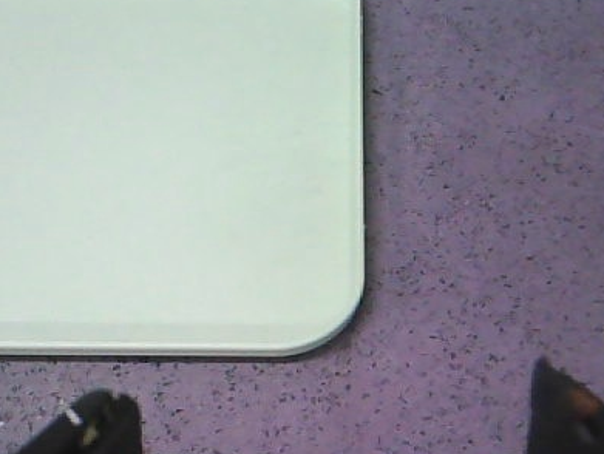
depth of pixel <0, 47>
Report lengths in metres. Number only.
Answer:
0.420
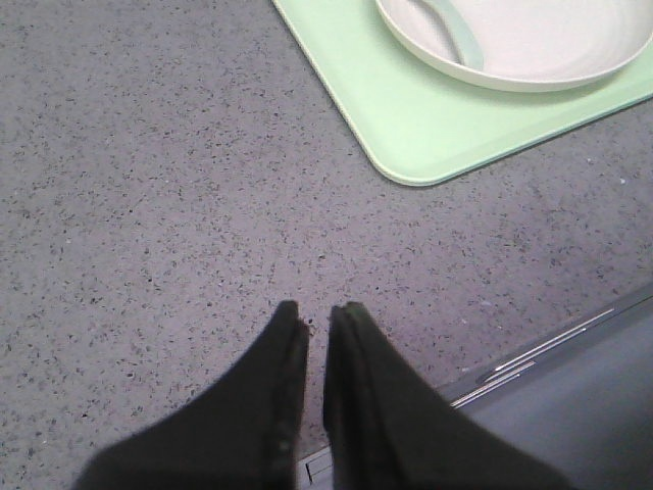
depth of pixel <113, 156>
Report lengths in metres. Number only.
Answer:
0.344
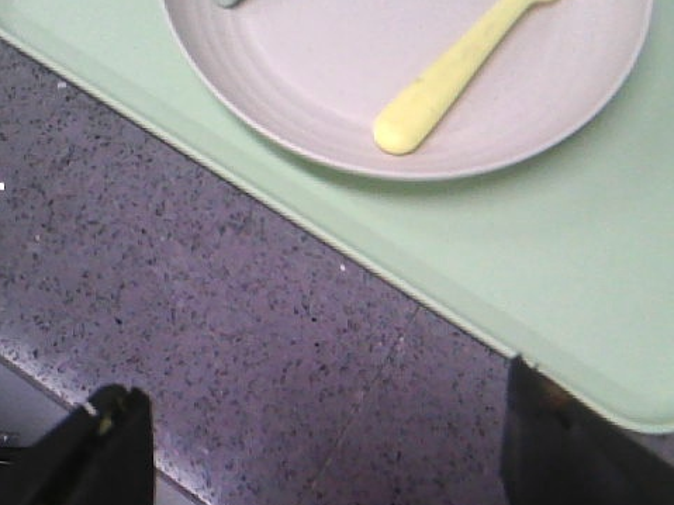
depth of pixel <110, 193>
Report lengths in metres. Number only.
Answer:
0.301
